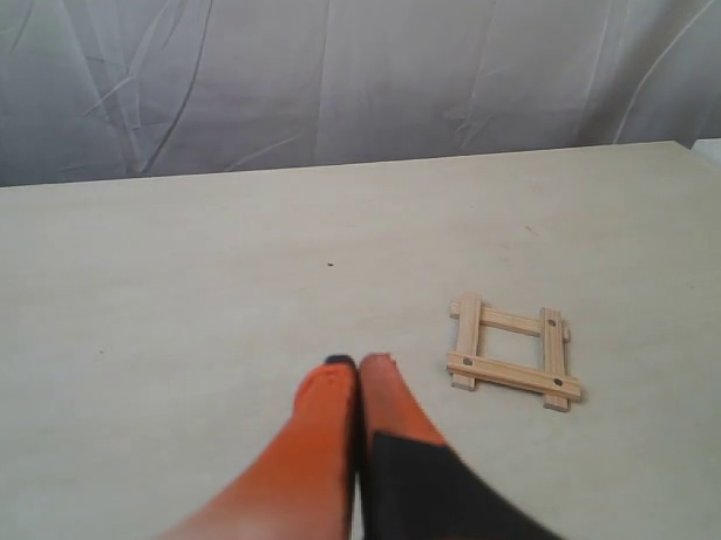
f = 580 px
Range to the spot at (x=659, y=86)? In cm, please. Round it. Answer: 105 cm
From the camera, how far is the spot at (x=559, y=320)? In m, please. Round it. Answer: 0.55 m
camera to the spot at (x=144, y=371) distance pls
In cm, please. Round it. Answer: 45 cm
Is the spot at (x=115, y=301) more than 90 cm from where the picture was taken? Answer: no
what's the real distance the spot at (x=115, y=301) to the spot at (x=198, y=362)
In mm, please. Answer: 102 mm
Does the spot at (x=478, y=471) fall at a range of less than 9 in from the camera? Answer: no
